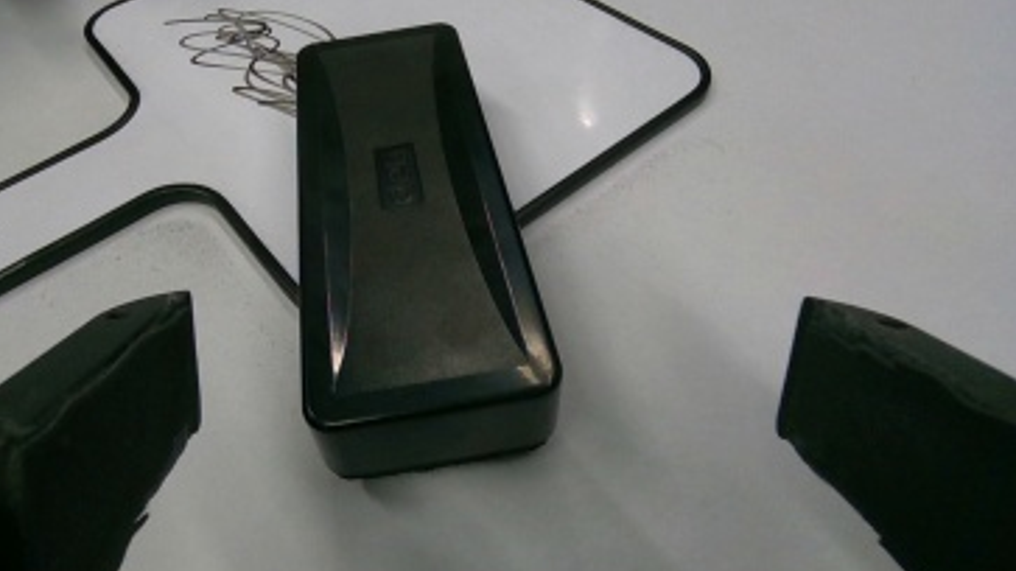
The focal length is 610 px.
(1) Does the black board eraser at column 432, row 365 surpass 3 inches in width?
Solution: Nope.
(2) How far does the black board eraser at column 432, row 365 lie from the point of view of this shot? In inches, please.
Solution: 4.6 inches.
